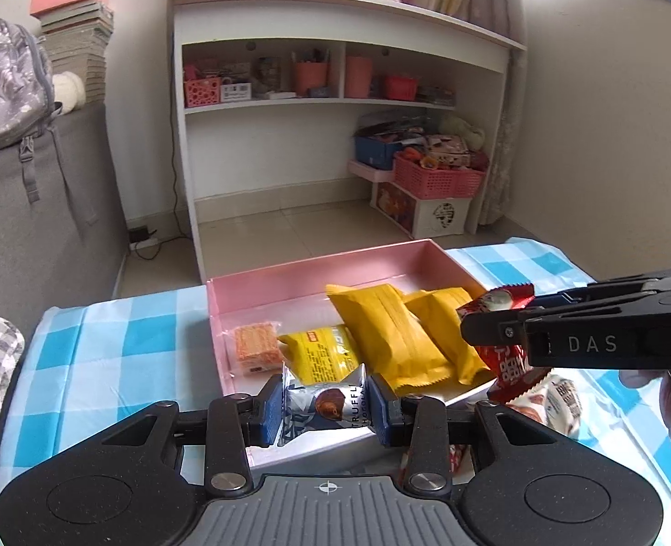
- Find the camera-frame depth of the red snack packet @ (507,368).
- Roughly 16.2cm
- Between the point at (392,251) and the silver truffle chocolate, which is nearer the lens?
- The silver truffle chocolate
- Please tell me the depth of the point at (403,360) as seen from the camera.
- Roughly 24.9cm
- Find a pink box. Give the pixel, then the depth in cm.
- (311,276), 34.9cm
